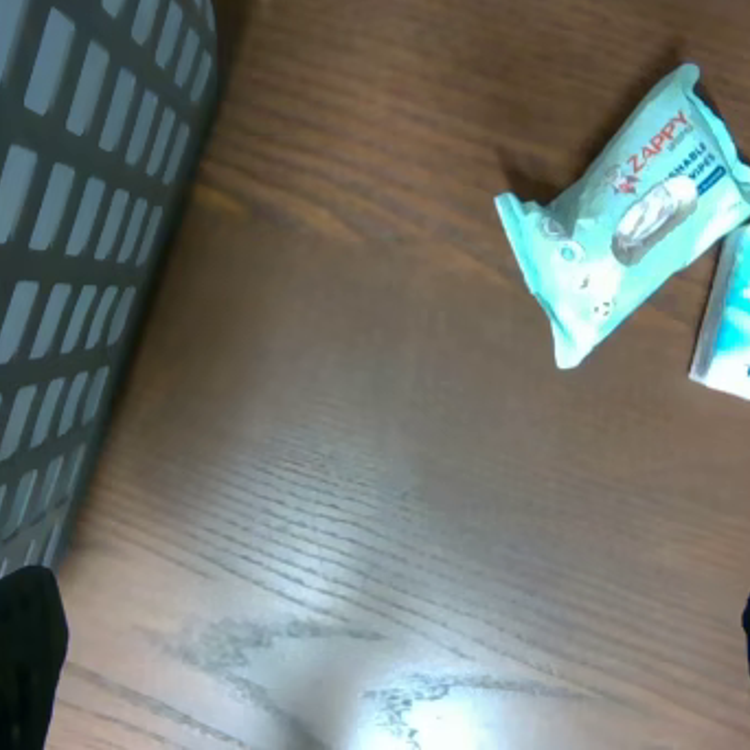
How far in front of the end effector tip, along its axis, is the teal wipes pack at (667,191), in cm?
Answer:
22.6 cm or so.
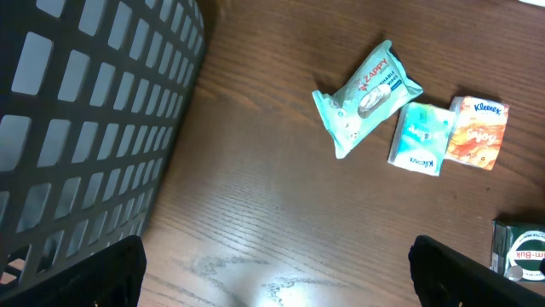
How far in front of the end effector tip, along its axis, is the orange tissue pack at (481,123), in cm?
Answer:
21.1 cm or so.
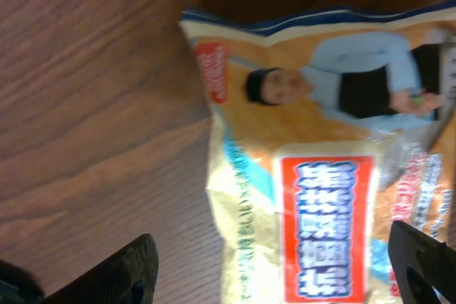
How far in front of the end effector tip, along its axis, is the bag at (335,80), in cm?
Answer:
4.4 cm or so.
